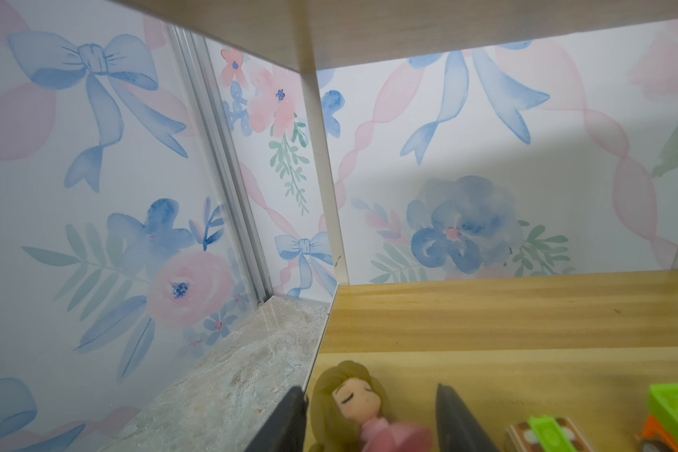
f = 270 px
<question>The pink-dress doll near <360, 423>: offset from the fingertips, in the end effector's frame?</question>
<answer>Left: 0.1 inches, down: 0.9 inches, forward: 0.3 inches</answer>
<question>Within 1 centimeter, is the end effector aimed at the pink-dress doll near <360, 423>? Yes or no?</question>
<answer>No</answer>
